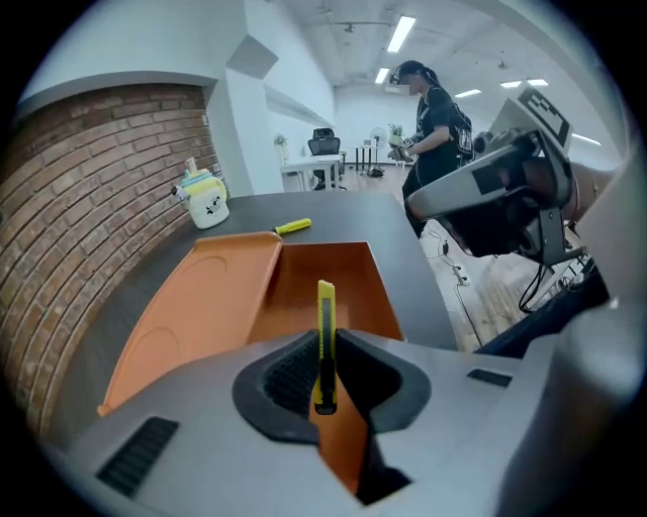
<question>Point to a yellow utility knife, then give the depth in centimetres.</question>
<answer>column 324, row 313, 11 centimeters</answer>
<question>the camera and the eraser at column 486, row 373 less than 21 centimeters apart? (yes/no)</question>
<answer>Not in this picture</answer>
